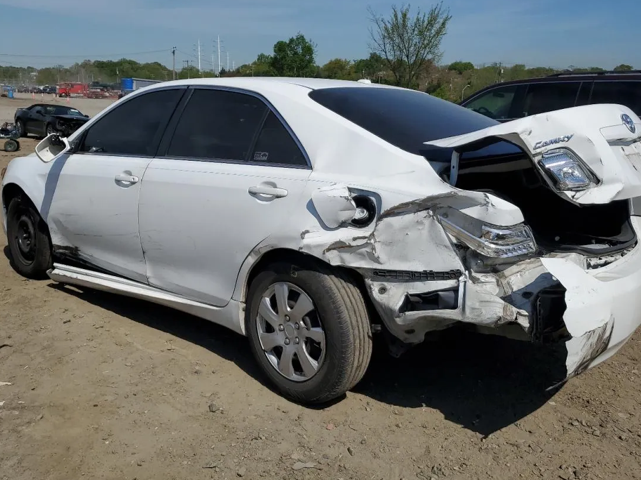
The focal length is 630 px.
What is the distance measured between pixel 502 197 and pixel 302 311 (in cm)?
111

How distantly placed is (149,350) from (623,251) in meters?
2.77

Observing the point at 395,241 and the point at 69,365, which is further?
the point at 69,365

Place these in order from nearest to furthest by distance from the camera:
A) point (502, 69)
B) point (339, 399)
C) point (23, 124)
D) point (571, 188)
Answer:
point (571, 188) < point (339, 399) < point (23, 124) < point (502, 69)

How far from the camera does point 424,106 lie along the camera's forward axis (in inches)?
150

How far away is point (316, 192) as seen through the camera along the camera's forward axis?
2.94 meters

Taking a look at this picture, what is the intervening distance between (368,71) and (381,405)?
28266 millimetres

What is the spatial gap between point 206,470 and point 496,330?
4.55ft

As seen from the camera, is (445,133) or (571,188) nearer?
(571,188)

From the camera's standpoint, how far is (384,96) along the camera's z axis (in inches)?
147

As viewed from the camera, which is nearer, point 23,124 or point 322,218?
point 322,218

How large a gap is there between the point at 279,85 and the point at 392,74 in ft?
80.9

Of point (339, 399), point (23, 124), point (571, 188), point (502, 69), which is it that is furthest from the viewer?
point (502, 69)

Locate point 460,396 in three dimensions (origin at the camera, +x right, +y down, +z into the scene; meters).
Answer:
(0.76, 0.84, 3.39)

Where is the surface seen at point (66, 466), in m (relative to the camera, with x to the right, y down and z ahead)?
(-1.11, 0.99, 2.76)

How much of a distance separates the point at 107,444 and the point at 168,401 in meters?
0.45

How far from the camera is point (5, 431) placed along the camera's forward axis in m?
3.02

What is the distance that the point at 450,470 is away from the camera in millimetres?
2742

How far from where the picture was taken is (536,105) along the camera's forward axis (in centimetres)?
960

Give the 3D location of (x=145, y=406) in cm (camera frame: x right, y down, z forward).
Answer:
(-91, 86, 326)

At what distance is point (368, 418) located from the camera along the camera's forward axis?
3.17 m

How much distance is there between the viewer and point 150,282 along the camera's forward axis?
3970 mm

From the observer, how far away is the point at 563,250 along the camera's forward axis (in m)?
3.00
